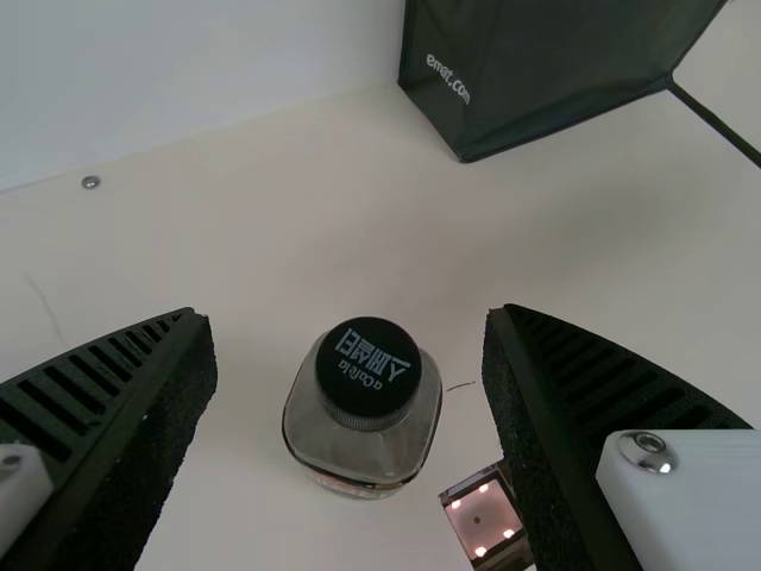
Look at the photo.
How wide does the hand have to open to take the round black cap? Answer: 3.7 cm
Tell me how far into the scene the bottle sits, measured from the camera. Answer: 16.0 cm
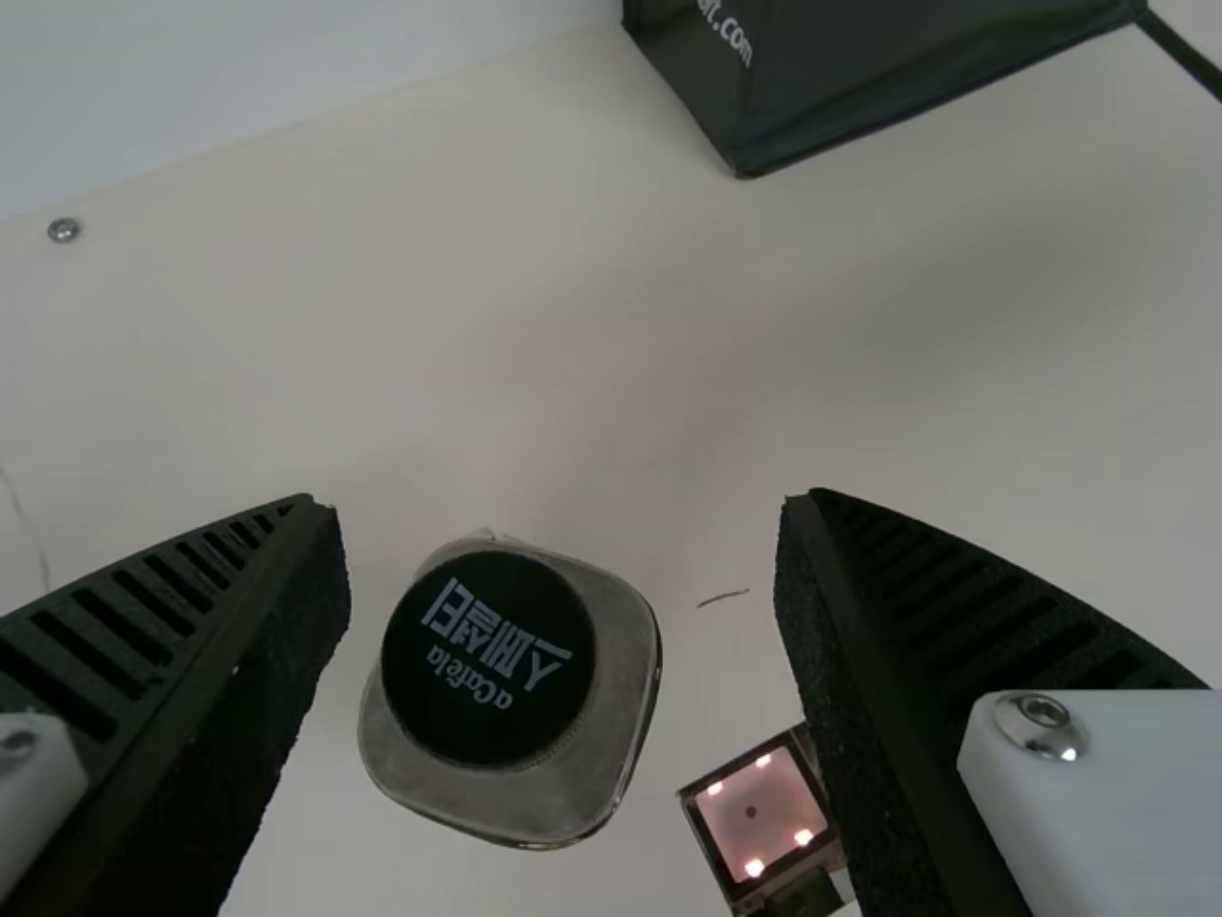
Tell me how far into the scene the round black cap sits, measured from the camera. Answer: 13.3 cm
